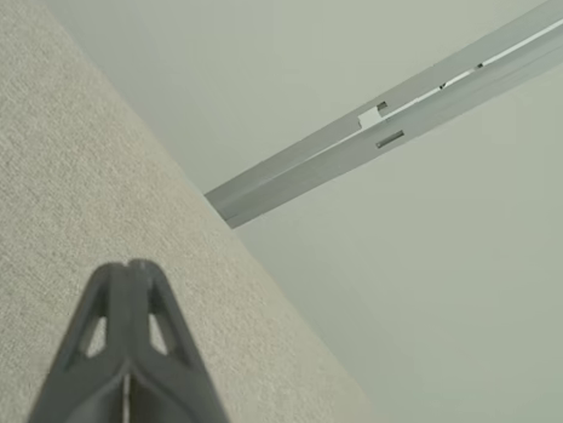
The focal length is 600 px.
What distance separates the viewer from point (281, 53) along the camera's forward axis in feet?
2.42

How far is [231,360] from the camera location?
349mm

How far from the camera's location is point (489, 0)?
72.5 centimetres

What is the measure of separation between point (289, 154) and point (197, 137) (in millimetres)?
123

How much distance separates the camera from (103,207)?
0.30 metres

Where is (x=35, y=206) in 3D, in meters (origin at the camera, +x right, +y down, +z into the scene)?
(-0.106, -0.003, 0.245)

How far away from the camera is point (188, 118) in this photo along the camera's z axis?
76.8cm

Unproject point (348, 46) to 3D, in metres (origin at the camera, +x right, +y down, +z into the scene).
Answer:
(0.071, -0.189, 0.739)

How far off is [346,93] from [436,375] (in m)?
0.52

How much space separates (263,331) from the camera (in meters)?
0.42

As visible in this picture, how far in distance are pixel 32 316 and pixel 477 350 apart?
919 mm

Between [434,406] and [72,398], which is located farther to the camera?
[434,406]

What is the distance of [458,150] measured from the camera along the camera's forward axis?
0.83 metres

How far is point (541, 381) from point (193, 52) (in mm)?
761

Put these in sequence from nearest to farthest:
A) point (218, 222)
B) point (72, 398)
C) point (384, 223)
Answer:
point (72, 398) < point (218, 222) < point (384, 223)

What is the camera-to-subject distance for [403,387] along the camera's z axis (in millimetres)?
1067

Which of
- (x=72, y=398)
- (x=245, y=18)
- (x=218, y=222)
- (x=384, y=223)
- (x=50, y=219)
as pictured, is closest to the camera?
(x=72, y=398)

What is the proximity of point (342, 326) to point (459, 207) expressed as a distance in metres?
0.26

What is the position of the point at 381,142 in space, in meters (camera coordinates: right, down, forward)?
(0.119, -0.086, 0.816)

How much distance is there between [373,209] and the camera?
874mm

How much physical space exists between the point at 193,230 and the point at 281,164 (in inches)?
17.26

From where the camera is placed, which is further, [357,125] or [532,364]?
[532,364]
